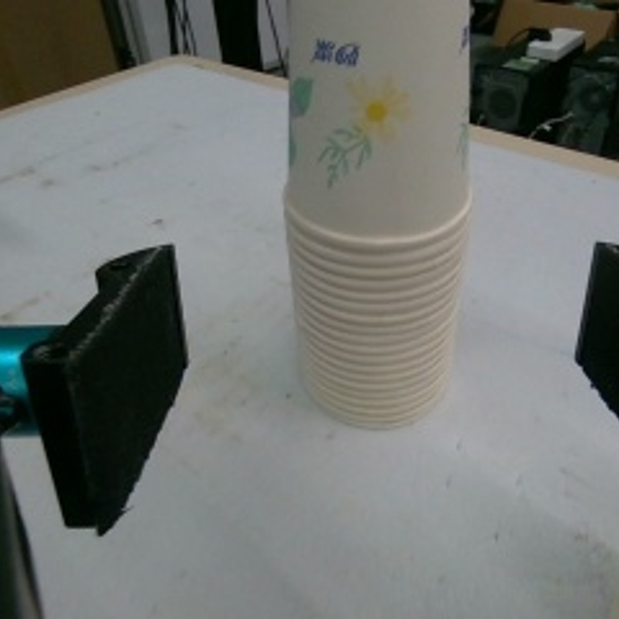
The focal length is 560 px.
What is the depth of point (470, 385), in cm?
26.8
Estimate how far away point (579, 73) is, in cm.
157.7
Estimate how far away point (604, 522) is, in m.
0.213
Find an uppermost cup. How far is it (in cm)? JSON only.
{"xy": [377, 50], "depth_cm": 15.4}
